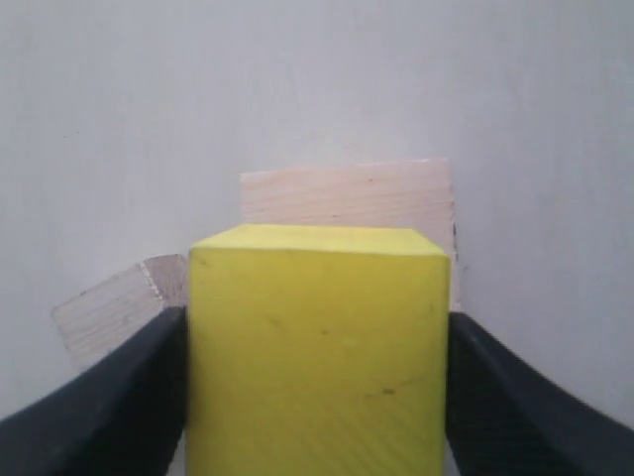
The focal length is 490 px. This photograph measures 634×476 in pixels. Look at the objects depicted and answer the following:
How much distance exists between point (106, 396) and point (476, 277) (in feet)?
0.69

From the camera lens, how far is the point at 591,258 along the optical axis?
24.8 cm

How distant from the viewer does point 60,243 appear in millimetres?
274

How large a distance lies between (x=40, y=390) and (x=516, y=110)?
298 mm

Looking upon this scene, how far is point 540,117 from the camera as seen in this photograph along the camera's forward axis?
0.25 m

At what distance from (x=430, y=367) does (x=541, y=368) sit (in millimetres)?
171

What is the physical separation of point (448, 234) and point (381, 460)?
0.09 m

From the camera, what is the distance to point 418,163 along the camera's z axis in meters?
0.18

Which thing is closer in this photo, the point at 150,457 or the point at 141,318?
the point at 150,457

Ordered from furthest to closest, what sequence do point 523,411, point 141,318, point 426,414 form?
point 141,318
point 426,414
point 523,411

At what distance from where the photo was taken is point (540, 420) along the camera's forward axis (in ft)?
0.24

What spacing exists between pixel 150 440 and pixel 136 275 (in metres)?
0.14

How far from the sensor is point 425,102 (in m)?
0.26

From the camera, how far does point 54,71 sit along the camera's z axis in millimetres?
276

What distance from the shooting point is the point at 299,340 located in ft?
0.36

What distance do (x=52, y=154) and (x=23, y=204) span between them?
1.29 inches

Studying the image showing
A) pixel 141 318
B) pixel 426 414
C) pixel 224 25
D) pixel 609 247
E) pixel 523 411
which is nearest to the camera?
pixel 523 411

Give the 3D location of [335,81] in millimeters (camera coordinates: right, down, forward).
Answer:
(11, -72, 262)

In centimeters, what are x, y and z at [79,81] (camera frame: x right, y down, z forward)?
(-13.1, -7.5, 27.4)

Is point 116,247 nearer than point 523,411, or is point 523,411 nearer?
point 523,411

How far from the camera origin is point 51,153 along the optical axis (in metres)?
0.28

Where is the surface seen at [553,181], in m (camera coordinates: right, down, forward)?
(0.121, -0.017, 0.250)
